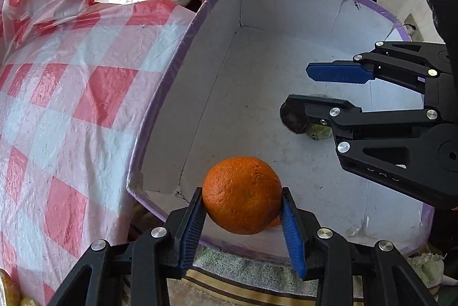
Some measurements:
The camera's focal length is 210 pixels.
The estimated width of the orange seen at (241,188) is 0.041 m.
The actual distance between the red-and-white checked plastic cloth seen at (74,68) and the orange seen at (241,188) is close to 0.217 m.
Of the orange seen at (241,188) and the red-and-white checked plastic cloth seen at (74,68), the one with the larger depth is the red-and-white checked plastic cloth.
